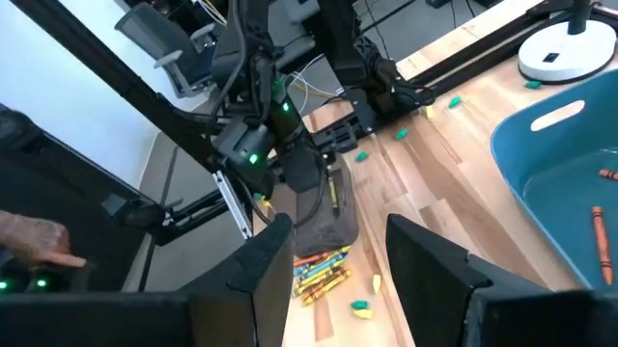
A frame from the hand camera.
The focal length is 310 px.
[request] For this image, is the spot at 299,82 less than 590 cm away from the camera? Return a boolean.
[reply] True
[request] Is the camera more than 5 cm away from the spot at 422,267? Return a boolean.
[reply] True
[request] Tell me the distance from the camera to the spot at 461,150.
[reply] About 52.1 cm from the camera.
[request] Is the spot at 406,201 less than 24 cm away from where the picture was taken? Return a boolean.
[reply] False
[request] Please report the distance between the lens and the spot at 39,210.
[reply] Roughly 185.8 cm.
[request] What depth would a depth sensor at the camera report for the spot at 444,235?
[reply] It's about 45.0 cm away.
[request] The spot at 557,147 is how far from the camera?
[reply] Roughly 40.4 cm from the viewpoint.
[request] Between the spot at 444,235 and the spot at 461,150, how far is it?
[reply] ~15.7 cm
